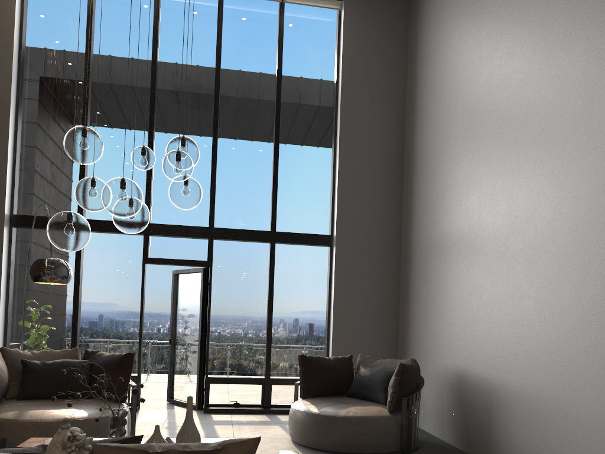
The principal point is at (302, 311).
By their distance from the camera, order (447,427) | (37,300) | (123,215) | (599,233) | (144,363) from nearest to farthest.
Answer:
1. (123,215)
2. (599,233)
3. (447,427)
4. (37,300)
5. (144,363)

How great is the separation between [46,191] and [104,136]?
1.08 metres

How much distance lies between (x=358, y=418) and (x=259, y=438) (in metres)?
3.29

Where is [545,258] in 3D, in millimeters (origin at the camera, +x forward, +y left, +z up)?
(4062, -1910, 418)

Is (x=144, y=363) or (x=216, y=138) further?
(x=144, y=363)

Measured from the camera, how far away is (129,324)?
7.01 meters

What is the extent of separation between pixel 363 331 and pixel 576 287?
12.3 feet

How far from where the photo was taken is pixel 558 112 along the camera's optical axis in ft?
13.1

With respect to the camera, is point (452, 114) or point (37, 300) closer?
point (452, 114)

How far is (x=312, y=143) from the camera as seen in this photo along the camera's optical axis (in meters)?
7.46

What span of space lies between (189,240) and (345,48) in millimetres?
3488

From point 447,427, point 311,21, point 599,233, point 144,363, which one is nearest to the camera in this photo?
point 599,233

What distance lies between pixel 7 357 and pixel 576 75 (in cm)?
553

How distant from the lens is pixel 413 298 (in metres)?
6.80

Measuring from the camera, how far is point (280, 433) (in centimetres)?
583

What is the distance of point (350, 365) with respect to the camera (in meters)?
6.19

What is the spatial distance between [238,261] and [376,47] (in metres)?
3.62

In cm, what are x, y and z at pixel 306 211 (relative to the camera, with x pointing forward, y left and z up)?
(743, -6, 143)

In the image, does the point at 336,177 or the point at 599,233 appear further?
the point at 336,177

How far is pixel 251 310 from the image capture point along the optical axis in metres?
7.27

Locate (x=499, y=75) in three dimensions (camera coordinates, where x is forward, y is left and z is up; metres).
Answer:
(4.87, -1.86, 2.22)

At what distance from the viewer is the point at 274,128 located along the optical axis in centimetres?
733

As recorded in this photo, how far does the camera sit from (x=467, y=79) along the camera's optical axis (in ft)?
18.2
